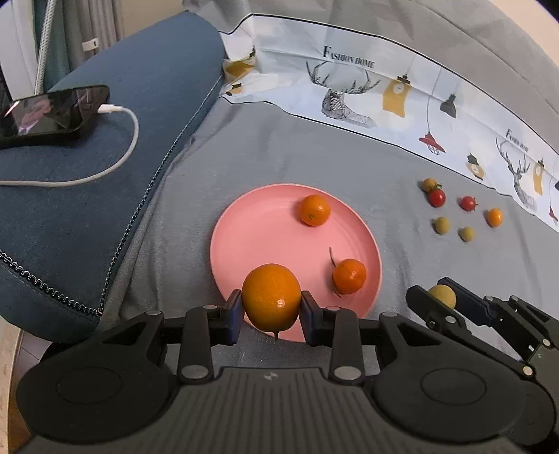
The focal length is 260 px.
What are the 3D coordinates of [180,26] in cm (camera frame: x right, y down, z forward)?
(-16.9, -37.9, 34.0)

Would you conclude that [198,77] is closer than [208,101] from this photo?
Yes

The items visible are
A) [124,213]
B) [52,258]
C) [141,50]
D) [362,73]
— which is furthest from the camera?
[362,73]

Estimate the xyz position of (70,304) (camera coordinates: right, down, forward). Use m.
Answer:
(-0.161, 0.056, 0.154)

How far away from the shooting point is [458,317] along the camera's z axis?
0.400 feet

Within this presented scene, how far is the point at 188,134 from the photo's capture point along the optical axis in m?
0.376

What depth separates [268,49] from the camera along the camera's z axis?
47.9 centimetres

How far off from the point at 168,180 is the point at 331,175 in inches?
9.41

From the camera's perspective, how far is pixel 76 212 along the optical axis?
165mm

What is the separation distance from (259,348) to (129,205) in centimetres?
20.0

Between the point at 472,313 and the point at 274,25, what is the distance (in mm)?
603

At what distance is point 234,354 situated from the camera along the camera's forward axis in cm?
23.4

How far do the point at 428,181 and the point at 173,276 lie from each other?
430 millimetres

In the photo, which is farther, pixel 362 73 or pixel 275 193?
pixel 362 73

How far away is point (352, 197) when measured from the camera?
0.372 m

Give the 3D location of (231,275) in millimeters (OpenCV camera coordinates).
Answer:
(-43, 44, 268)

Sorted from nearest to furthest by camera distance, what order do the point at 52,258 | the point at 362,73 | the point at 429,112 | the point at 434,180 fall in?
the point at 52,258 < the point at 434,180 < the point at 362,73 < the point at 429,112

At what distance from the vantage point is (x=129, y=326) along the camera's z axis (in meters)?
0.081

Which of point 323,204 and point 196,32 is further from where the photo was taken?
point 196,32

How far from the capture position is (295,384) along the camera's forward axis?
5.6cm

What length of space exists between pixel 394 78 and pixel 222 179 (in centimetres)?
47.4

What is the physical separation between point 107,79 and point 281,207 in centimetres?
27.2

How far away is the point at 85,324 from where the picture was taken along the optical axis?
0.170 m
